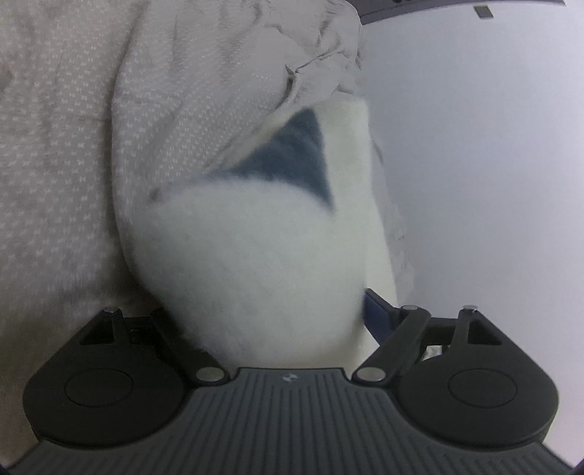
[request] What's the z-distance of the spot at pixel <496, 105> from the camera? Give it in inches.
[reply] 35.0
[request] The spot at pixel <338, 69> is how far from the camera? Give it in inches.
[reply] 17.0
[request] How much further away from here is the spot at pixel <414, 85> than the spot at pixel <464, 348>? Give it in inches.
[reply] 40.5
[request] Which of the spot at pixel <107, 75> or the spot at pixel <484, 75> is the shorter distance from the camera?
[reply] spot at pixel <107, 75>
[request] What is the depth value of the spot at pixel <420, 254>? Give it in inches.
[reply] 46.8
